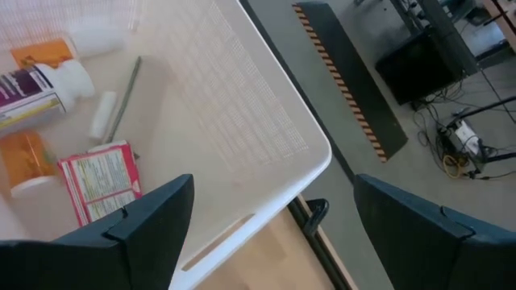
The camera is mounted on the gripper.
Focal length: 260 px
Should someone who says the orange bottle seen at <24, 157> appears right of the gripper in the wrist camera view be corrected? yes
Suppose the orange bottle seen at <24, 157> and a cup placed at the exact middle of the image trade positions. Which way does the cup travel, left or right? left
